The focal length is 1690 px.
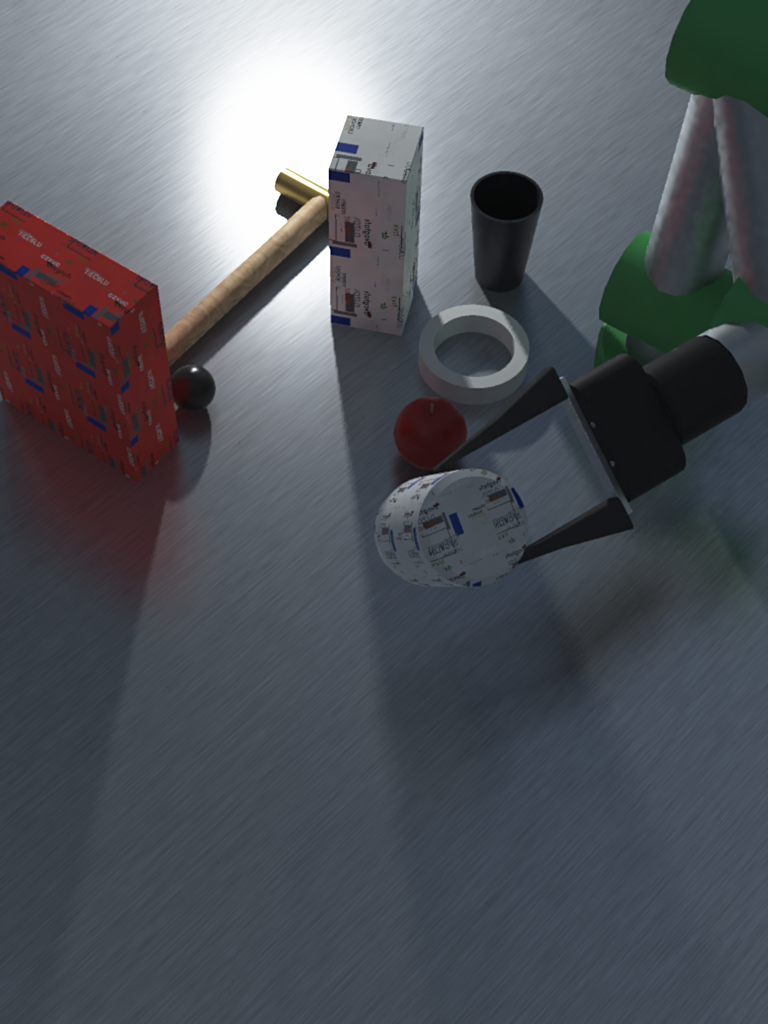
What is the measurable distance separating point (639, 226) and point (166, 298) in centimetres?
47.8

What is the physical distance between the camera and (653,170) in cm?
174.5

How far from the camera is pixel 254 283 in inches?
64.05

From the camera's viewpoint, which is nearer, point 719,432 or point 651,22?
point 719,432

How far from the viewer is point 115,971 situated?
1245mm

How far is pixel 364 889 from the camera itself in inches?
50.59

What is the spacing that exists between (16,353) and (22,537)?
160 millimetres

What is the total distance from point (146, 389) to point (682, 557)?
1.586 feet

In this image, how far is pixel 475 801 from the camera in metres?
1.329

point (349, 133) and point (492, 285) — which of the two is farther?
point (492, 285)

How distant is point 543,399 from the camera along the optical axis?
4.292ft

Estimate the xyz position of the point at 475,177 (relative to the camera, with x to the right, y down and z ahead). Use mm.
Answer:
(94, -344, 1735)

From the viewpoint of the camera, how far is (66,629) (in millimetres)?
1415

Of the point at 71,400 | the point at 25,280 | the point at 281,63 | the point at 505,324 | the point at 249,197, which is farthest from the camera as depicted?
the point at 281,63

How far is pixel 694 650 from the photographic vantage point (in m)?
1.411

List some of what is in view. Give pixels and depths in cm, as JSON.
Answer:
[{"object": "jar", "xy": [452, 529], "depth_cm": 122.6}]

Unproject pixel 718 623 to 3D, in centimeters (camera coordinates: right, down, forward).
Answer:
(28.3, 9.4, 142.7)

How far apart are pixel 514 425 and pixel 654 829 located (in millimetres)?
333
